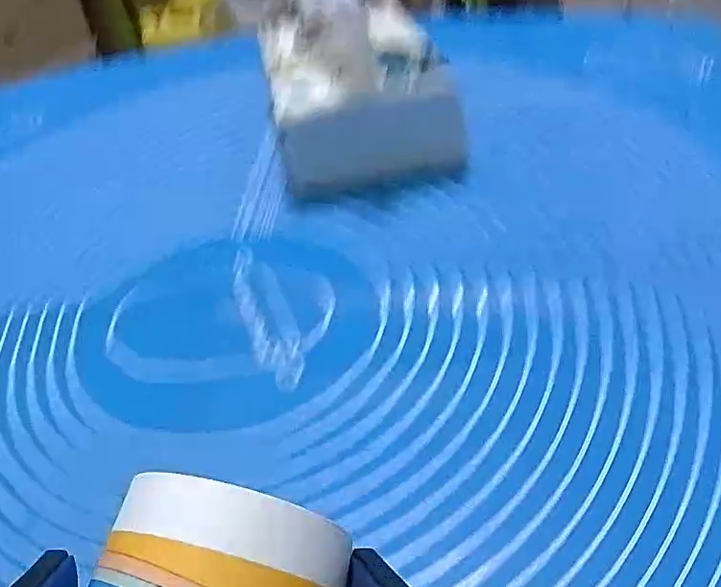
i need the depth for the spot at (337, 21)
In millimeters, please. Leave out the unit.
351
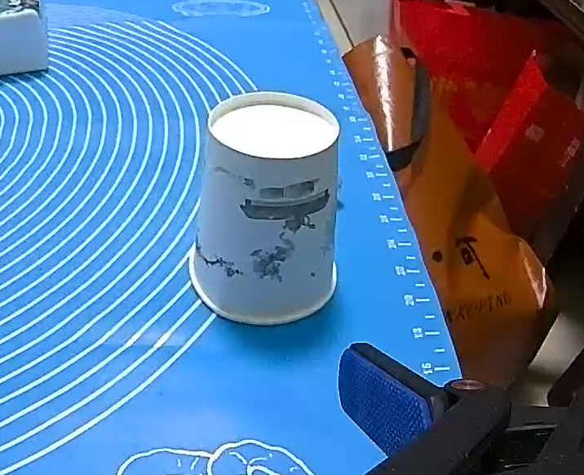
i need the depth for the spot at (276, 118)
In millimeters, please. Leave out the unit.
240
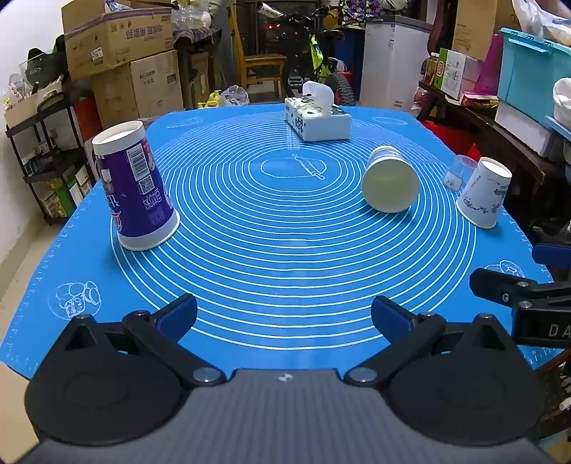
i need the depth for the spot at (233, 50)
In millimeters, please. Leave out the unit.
1777
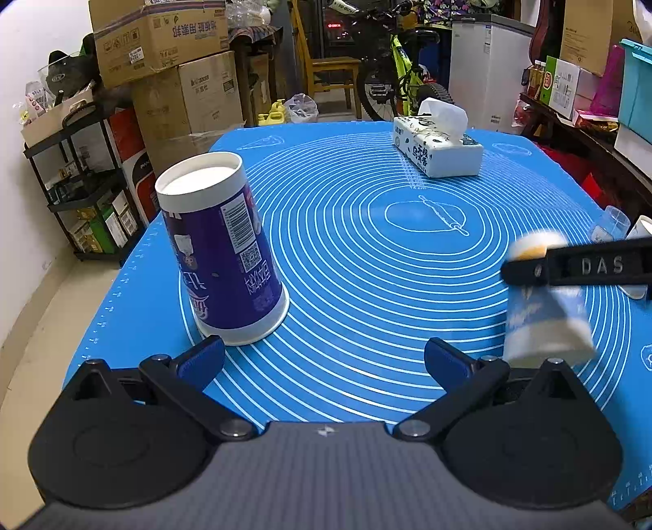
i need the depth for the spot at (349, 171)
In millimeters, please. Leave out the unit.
416
